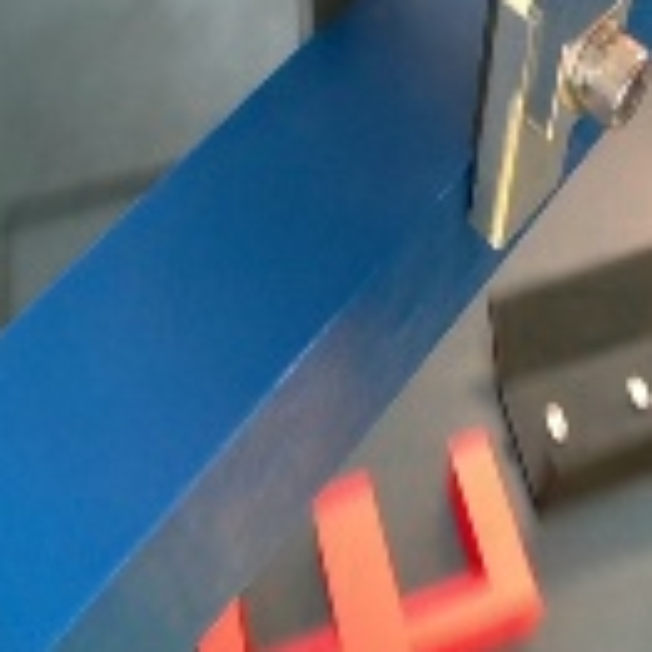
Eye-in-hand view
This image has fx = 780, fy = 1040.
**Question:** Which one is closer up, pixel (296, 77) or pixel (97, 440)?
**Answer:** pixel (97, 440)

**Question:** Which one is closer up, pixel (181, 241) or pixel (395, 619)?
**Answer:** pixel (181, 241)

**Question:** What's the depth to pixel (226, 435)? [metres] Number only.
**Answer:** 0.130

